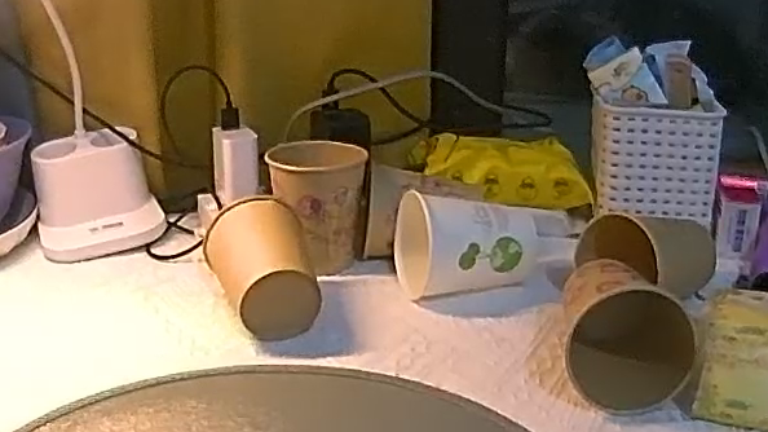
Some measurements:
Q1. For my lab report, what is the width of the brown cup at x=251, y=243?
(A) 0.015 meters
(B) 0.029 meters
(C) 0.056 meters
(D) 0.008 meters
A1. C

Q2. What length does the brown cup at x=251, y=243 have?
(A) 0.326 meters
(B) 0.175 meters
(C) 0.094 meters
A2. C

Q3. In the actual world, the white basket at x=653, y=155 is how far from the desk lamp at x=100, y=208?
(A) 0.436 meters
(B) 0.759 meters
(C) 2.297 meters
(D) 1.320 meters
A3. A

Q4. I'd like the distance from the camera to the desk lamp at x=100, y=208.
(A) 0.623 meters
(B) 2.756 meters
(C) 1.311 meters
(D) 0.296 meters
A4. A

